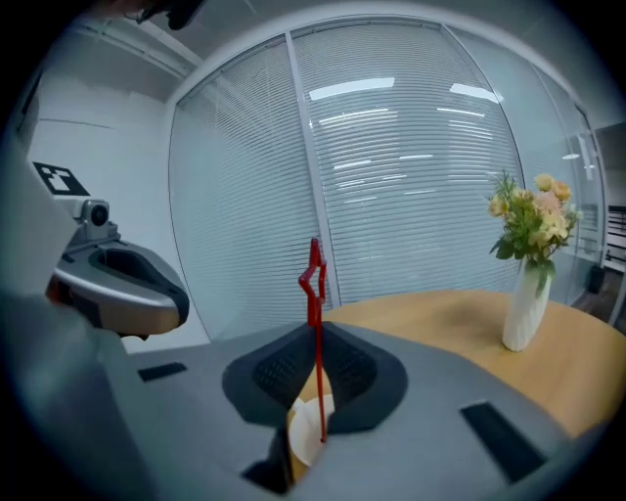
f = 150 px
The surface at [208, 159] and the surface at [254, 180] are 14.6 inches apart.
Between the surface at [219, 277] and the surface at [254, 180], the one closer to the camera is the surface at [254, 180].
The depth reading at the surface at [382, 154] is 19.4 inches.
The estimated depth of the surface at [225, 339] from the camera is 33.3 inches.
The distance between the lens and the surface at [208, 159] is 25.4 inches.
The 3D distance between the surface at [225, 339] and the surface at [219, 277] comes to 19.1 inches.
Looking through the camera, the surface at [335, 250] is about 23.9 inches away.
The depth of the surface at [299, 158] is 22.1 inches.
